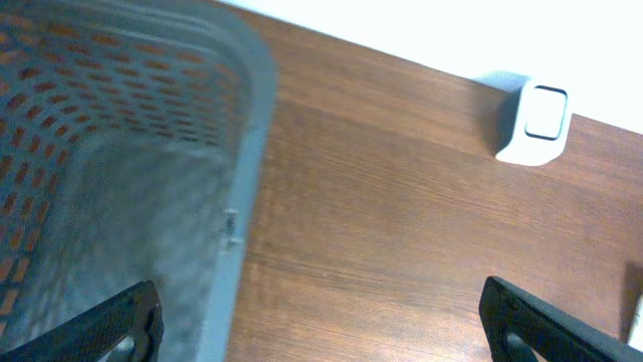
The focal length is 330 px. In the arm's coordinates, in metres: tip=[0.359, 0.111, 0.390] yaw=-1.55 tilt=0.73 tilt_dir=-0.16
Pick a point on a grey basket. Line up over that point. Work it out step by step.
Grey basket: at (137, 81)
Where the gripper would land: (278, 273)
Error right in the picture: about -0.158 m
Error up in the picture: about 0.190 m
Picture right, in the arm's axes = (cos(yaw), sin(yaw)) = (cos(-1.55), sin(-1.55)) = (0.021, -1.000)
Picture up, in the arm's axes = (-sin(yaw), cos(yaw)) = (1.000, 0.021)
Move = error right * picture right + error up * picture up = -0.158 * (0.021, -1.000) + 0.190 * (1.000, 0.021) = (0.187, 0.162) m
Target = tip + move = (0.359, 0.111) + (0.187, 0.162) = (0.546, 0.273) m
Distance to move = sqrt(0.187^2 + 0.162^2) = 0.247 m
Lined up before the move (within 0.02 m)? 0.247 >= 0.02, so no
